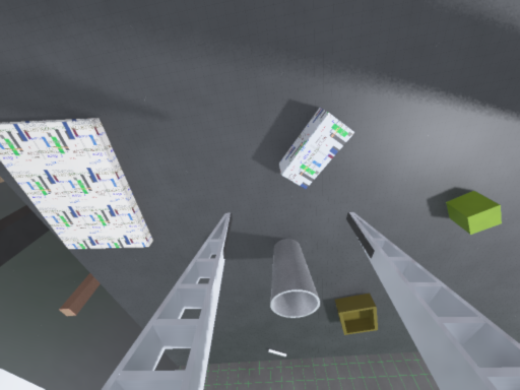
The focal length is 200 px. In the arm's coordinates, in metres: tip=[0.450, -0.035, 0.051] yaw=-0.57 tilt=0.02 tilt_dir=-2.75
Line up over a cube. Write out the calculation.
Cube: pixel (474, 212)
Going straight down, the gripper lands at: (275, 145)
Gap right in the picture ≈ 0.270 m
Gap up in the picture ≈ -0.082 m
Picture right, in the arm's axes = (cos(yaw), sin(yaw)) = (cos(-0.57), sin(-0.57)) = (0.842, -0.540)
Picture up, in the arm's axes = (-sin(yaw), cos(yaw)) = (0.540, 0.842)
Move = gap right · picture right + gap up · picture up = 0.270 · (0.842, -0.540) + (-0.082) · (0.540, 0.842) = (0.183, -0.215) m
New position = tip + move = (0.450, -0.035) + (0.183, -0.215) = (0.633, -0.250) m
Length of the move = √(0.183² + (-0.215)²) = 0.282 m
Lined up already (within 0.02 m)? 0.282 ≥ 0.02, so no
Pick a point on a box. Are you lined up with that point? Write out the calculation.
Box: pixel (314, 148)
Going straight down, the gripper lands at: (275, 145)
Gap right in the picture ≈ 0.040 m
Gap up in the picture ≈ 0.008 m
Picture right, in the arm's axes = (cos(yaw), sin(yaw)) = (cos(-0.57), sin(-0.57)) = (0.842, -0.540)
Picture up, in the arm's axes = (-sin(yaw), cos(yaw)) = (0.540, 0.842)
Move = gap right · picture right + gap up · picture up = 0.040 · (0.842, -0.540) + 0.008 · (0.540, 0.842) = (0.038, -0.015) m
New position = tip + move = (0.450, -0.035) + (0.038, -0.015) = (0.488, -0.050) m
Length of the move = √(0.038² + (-0.015)²) = 0.041 m
Lined up (within 0.02 m)? 0.041 ≥ 0.02, so no
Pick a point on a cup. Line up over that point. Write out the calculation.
Cup: pixel (291, 279)
Going straight down, the gripper lands at: (275, 145)
Gap right in the picture ≈ 0.022 m
Gap up in the picture ≈ -0.156 m
Picture right, in the arm's axes = (cos(yaw), sin(yaw)) = (cos(-0.57), sin(-0.57)) = (0.842, -0.540)
Picture up, in the arm's axes = (-sin(yaw), cos(yaw)) = (0.540, 0.842)
Move = gap right · picture right + gap up · picture up = 0.022 · (0.842, -0.540) + (-0.156) · (0.540, 0.842) = (-0.066, -0.143) m
New position = tip + move = (0.450, -0.035) + (-0.066, -0.143) = (0.384, -0.178) m
Length of the move = √((-0.066)² + (-0.143)²) = 0.157 m
Lined up already (within 0.02 m)? 0.157 ≥ 0.02, so no
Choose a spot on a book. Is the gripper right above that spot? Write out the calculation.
Book: pixel (74, 182)
Going straight down, the gripper lands at: (275, 145)
Gap right in the picture ≈ -0.273 m
Gap up in the picture ≈ -0.047 m
Picture right, in the arm's axes = (cos(yaw), sin(yaw)) = (cos(-0.57), sin(-0.57)) = (0.842, -0.540)
Picture up, in the arm's axes = (-sin(yaw), cos(yaw)) = (0.540, 0.842)
Move = gap right · picture right + gap up · picture up = -0.273 · (0.842, -0.540) + (-0.047) · (0.540, 0.842) = (-0.255, 0.108) m
New position = tip + move = (0.450, -0.035) + (-0.255, 0.108) = (0.195, 0.073) m
Length of the move = √((-0.255)² + 0.108²) = 0.277 m
Lined up (within 0.02 m)? 0.277 ≥ 0.02, so no
